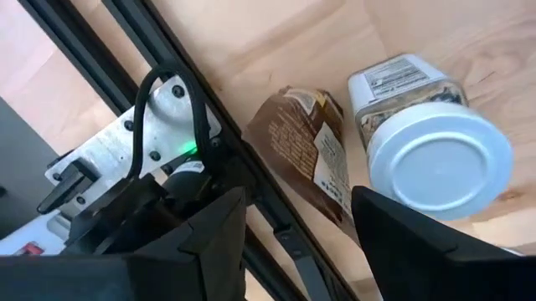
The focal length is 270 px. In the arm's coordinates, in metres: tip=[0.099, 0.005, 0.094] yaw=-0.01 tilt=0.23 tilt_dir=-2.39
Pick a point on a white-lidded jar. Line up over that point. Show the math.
White-lidded jar: at (435, 155)
Spot straight below the gripper: (308, 110)
Gap right in the picture ≈ 0.047 m
Gap up in the picture ≈ 0.024 m (measured parallel to the ground, though from here the point appears below the landing spot)
Picture right, in the arm's axes = (cos(yaw), sin(yaw)) = (cos(-0.01), sin(-0.01)) = (1.000, -0.010)
Picture up, in the arm's axes = (-sin(yaw), cos(yaw)) = (0.010, 1.000)
Move = gap right · picture right + gap up · picture up = 0.047 · (1.000, -0.010) + 0.024 · (0.010, 1.000) = (0.047, 0.024) m
New position = tip + move = (0.099, 0.005) + (0.047, 0.024) = (0.146, 0.029) m
Distance to move = √(0.047² + 0.024²) = 0.053 m
Lined up to begin with (within 0.02 m)? 0.053 ≥ 0.02, so no
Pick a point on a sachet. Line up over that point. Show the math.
Sachet: at (310, 150)
Spot straight below the gripper: (308, 110)
Gap right in the picture ≈ 0.004 m
Gap up in the picture ≈ 0.013 m (measured parallel to the ground, though from here the point appears below the landing spot)
Picture right, in the arm's axes = (cos(yaw), sin(yaw)) = (cos(-0.01), sin(-0.01)) = (1.000, -0.010)
Picture up, in the arm's axes = (-sin(yaw), cos(yaw)) = (0.010, 1.000)
Move = gap right · picture right + gap up · picture up = 0.004 · (1.000, -0.010) + 0.013 · (0.010, 1.000) = (0.004, 0.013) m
New position = tip + move = (0.099, 0.005) + (0.004, 0.013) = (0.103, 0.018) m
Distance to move = √(0.004² + 0.013²) = 0.014 m
Lined up to begin with (within 0.02 m)? 0.014 < 0.02, so yes
